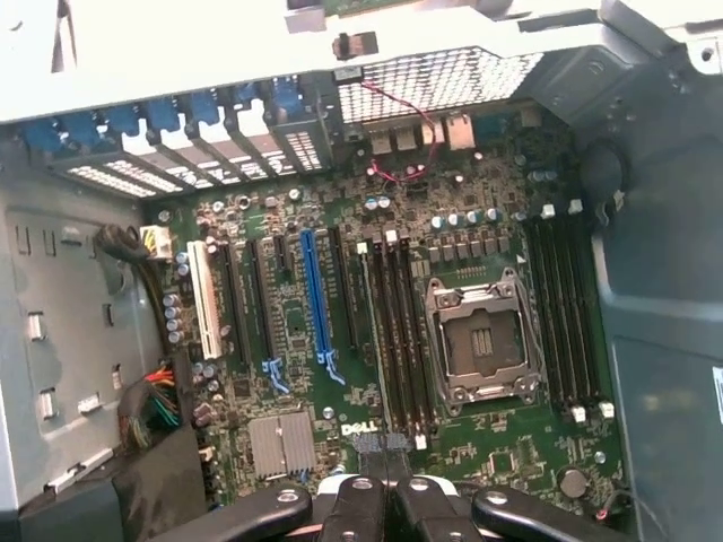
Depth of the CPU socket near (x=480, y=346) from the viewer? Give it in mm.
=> approximately 330 mm
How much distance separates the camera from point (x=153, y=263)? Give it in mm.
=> approximately 327 mm
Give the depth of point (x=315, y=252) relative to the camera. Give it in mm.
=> approximately 329 mm
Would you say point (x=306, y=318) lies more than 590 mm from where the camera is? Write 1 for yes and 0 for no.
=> 0
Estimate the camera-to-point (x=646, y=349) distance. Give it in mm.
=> approximately 284 mm
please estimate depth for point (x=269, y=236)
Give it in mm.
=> approximately 335 mm
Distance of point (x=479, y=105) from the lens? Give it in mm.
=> approximately 298 mm
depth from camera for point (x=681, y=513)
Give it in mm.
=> approximately 275 mm
